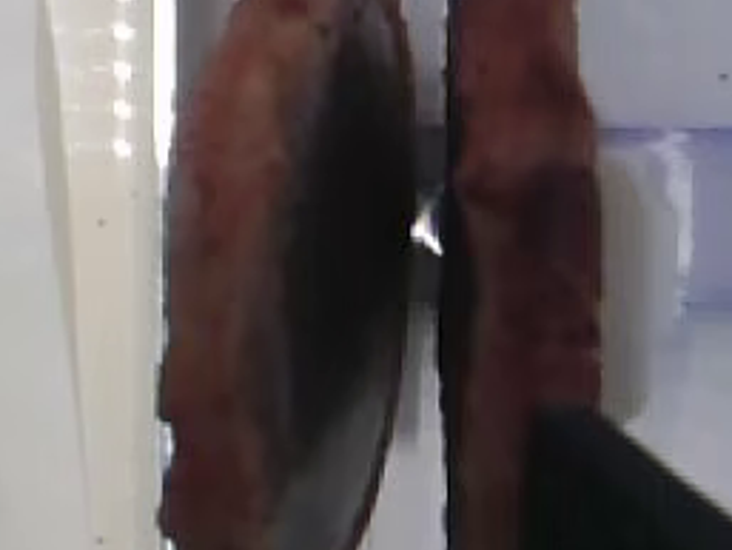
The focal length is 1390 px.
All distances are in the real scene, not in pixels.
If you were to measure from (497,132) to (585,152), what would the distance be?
0.40 inches

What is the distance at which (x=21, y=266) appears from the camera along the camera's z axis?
0.830ft

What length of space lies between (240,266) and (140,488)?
0.362ft

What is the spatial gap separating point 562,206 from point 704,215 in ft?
0.334

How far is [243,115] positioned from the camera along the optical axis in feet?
0.549

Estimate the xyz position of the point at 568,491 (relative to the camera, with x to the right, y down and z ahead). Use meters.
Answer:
(0.015, 0.016, 0.109)

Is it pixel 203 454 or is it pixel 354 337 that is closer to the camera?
pixel 203 454

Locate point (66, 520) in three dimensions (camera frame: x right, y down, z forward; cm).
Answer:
(-5.7, 4.7, 26.3)

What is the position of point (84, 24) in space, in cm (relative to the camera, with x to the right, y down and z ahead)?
(-5.1, -4.5, 24.5)

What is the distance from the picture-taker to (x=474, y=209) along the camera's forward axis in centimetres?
15.9

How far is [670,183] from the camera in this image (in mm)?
251

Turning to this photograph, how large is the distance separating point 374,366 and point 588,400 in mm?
67

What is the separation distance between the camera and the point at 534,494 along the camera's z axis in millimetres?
118

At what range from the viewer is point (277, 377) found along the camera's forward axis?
16.9cm

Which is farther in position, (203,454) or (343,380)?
(343,380)

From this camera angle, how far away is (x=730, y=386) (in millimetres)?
259

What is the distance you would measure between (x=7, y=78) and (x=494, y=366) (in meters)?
0.125

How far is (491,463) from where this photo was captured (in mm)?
166

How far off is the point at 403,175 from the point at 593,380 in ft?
0.264

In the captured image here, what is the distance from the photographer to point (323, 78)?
0.178 metres
